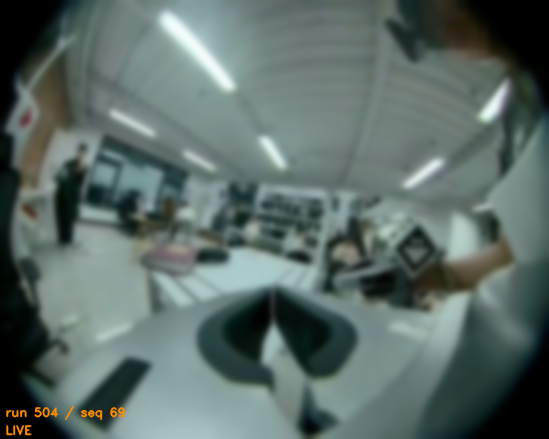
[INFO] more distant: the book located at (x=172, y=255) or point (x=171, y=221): point (x=171, y=221)
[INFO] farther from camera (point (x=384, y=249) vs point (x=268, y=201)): point (x=268, y=201)
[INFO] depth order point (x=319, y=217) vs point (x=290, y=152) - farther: point (x=319, y=217)
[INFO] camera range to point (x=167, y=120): 2.08m
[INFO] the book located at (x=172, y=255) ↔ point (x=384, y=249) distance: 0.59m
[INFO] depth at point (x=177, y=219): 2.79m
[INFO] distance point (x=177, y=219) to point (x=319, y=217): 3.77m
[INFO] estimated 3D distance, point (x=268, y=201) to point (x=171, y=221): 2.75m
